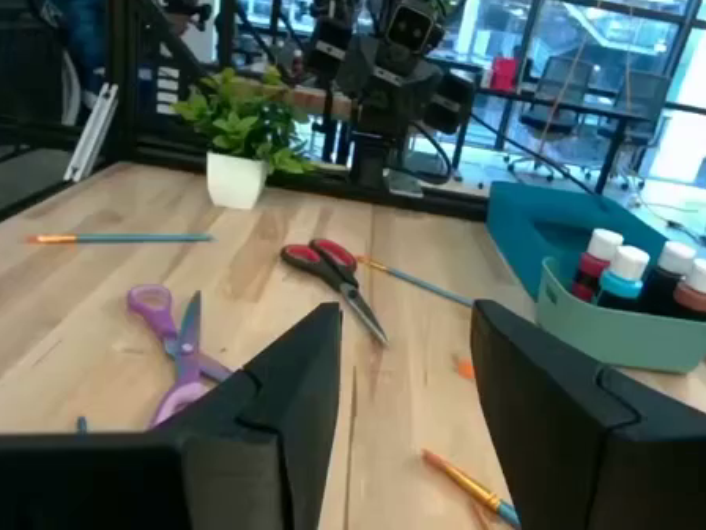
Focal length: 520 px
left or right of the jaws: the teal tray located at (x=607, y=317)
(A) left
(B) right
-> (B) right
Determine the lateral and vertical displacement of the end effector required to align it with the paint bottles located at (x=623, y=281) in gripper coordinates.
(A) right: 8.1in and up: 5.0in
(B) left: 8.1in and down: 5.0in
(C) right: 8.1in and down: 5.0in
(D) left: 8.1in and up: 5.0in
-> (C) right: 8.1in and down: 5.0in
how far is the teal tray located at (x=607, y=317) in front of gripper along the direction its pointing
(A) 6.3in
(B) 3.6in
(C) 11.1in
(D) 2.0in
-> (C) 11.1in
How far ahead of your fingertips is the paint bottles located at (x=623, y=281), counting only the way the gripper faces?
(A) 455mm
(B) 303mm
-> (B) 303mm
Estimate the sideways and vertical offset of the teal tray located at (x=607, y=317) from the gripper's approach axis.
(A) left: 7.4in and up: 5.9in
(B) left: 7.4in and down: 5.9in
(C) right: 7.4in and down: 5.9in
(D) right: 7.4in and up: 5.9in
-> (C) right: 7.4in and down: 5.9in
